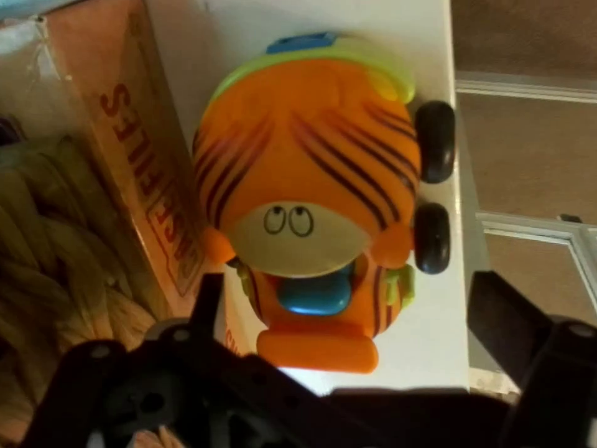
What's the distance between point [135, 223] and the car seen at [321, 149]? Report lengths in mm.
about 79 mm
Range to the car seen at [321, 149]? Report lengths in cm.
about 13.6 cm
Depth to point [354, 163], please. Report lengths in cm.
about 13.5 cm
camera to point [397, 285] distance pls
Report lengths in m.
about 0.174 m
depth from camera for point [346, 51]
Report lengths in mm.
about 149 mm
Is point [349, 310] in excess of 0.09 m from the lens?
yep
